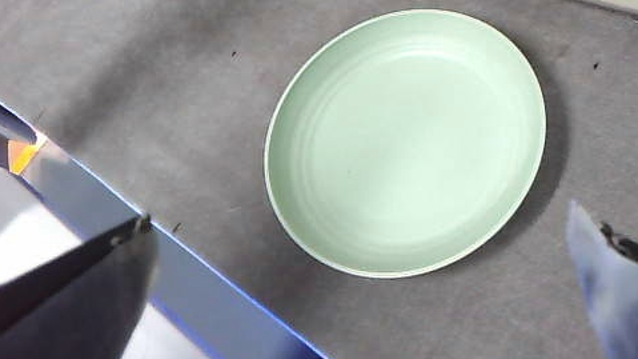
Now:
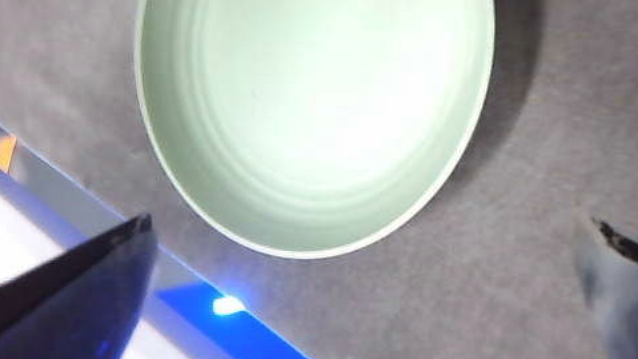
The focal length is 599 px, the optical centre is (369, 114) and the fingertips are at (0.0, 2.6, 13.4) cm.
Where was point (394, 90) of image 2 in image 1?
[461, 177]
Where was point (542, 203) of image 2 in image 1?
[560, 262]
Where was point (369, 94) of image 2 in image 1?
[441, 178]
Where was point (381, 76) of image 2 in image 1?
[453, 168]
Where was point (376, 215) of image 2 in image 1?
[432, 256]
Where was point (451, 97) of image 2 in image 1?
[504, 182]
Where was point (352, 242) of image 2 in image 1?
[410, 270]
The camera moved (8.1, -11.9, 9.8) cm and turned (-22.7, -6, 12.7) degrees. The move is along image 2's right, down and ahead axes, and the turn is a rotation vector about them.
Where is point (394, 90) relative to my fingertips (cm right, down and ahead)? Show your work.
Same point in image 1: (461, 177)
Lens distortion: small
Without the rotation = (461, 177) rotated by (22.7, 6, -12.7) degrees = (517, -97)
Disparity in y = -97 - 90 = -187 px
Pixels from centre = -97 - 114 = -211 px
Depth = (focal length * move down - pixels from centre * move ahead) / disparity = (599 * (-11.9) - (-211) * 9.8) / (-187) = (-7128.1 - (-2067.8)) / (-187) = -5060.3 / (-187) = 27.1 cm
Right of the camera = (x - centre x) * depth / focal length = (394 - 369) * 27.1 / 599 = 1.1 cm
Down from the camera = (y - centre y) * depth / focal length = (90 - 114) * 27.1 / 599 = -1.1 cm
From the fingertips = (right, down, depth) - fingertips = (1.1, -1.1, 27.1) - (0.0, 2.6, 13.4) = (1.1, -3.7, 13.7) cm
Between the fingers? no
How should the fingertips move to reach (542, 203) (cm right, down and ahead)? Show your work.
Same point in image 1: (560, 262)
Lens distortion: small
Without the rotation = (560, 262) rotated by (22.7, 6, -12.7) degrees = (633, -31)
Disparity in y = -31 - 203 = -234 px
Pixels from centre = -31 - 114 = -145 px
Depth = (focal length * move down - pixels from centre * move ahead) / disparity = (599 * (-11.9) - (-145) * 9.8) / (-234) = (-7128.1 - (-1421)) / (-234) = -5707.1 / (-234) = 24.4 cm
Right of the camera = (x - centre x) * depth / focal length = (542 - 369) * 24.4 / 599 = 7.0 cm
Down from the camera = (y - centre y) * depth / focal length = (203 - 114) * 24.4 / 599 = 3.6 cm
From the fingertips = (right, down, depth) - fingertips = (7.0, 3.6, 24.4) - (0.0, 2.6, 13.4) = (7.0, 1.0, 11.0) cm
Between the fingers? no
